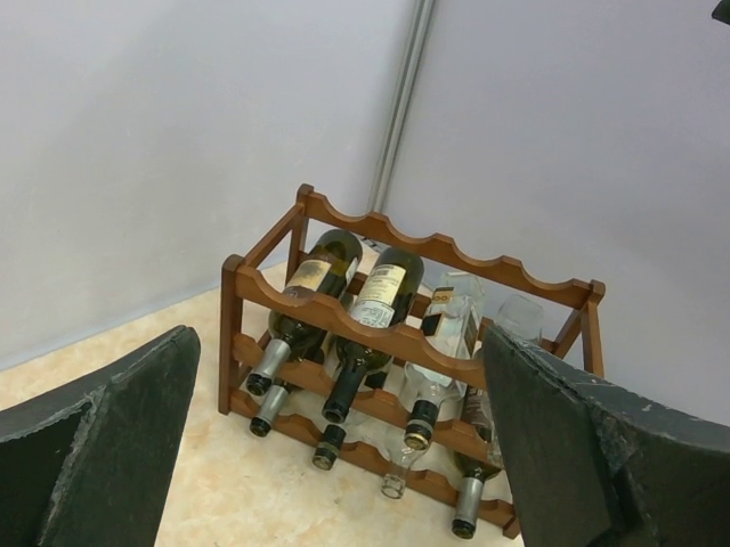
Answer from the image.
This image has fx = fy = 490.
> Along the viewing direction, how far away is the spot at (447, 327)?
648mm
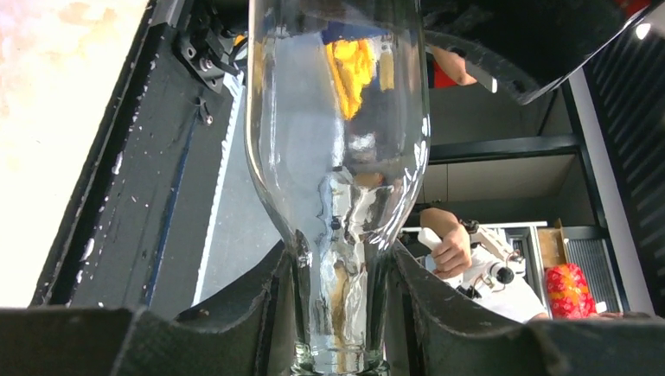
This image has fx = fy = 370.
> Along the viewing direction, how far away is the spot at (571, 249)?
3658mm
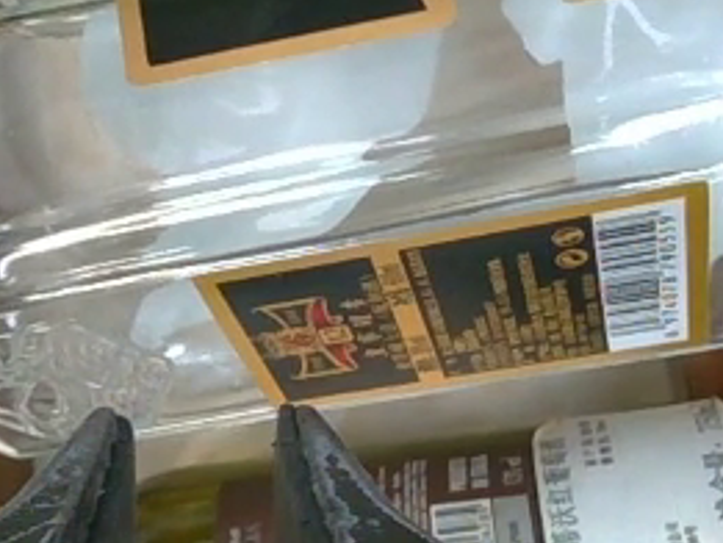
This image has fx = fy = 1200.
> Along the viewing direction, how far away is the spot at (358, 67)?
179mm
